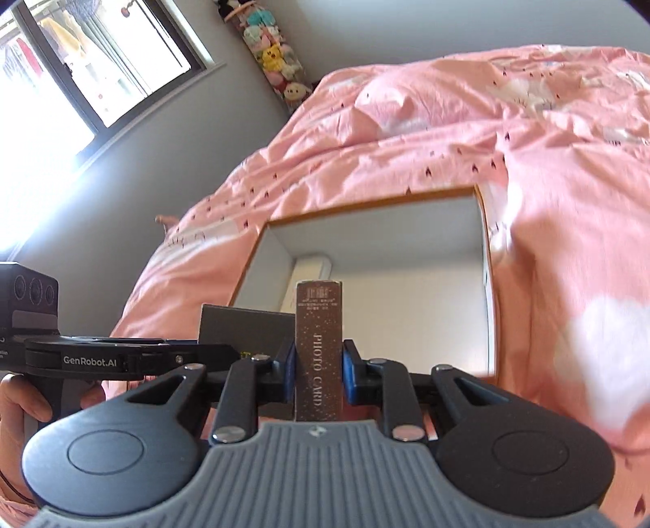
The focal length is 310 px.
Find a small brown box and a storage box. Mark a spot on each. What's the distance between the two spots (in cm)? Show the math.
Small brown box: at (319, 307), depth ≈ 12.5 cm
Storage box: at (409, 259), depth ≈ 42.6 cm
Offset across the image ≈ 13.4 cm
Depth offset = 42.6 - 12.5 = 30.1 cm
Straight-line distance = √(offset across the image² + depth offset²) = √(13.4² + 30.1²) = 32.9 cm
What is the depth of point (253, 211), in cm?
64.8
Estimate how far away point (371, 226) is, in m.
0.399
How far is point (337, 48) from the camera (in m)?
1.677
